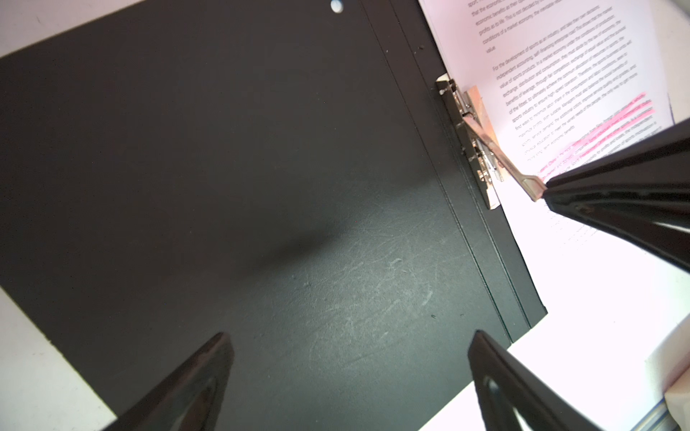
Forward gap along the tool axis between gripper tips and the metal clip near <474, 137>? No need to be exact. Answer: 12 centimeters
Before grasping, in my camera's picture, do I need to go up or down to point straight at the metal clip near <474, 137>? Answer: up
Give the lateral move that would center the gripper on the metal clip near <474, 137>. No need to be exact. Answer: right 10 centimeters
